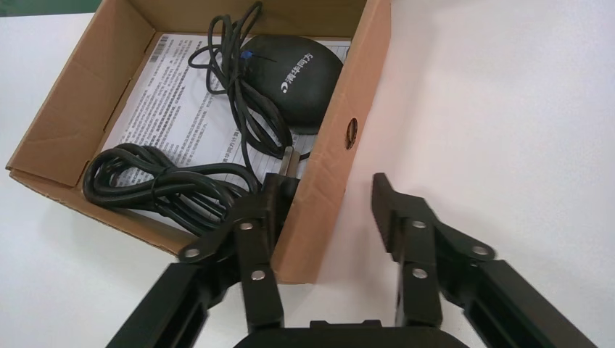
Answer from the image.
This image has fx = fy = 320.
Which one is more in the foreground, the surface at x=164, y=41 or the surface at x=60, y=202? the surface at x=60, y=202
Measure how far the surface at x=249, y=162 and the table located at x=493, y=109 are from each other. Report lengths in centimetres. Approximately 14.3 centimetres.
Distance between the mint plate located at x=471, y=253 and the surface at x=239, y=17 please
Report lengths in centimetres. I can't see the mint plate here.
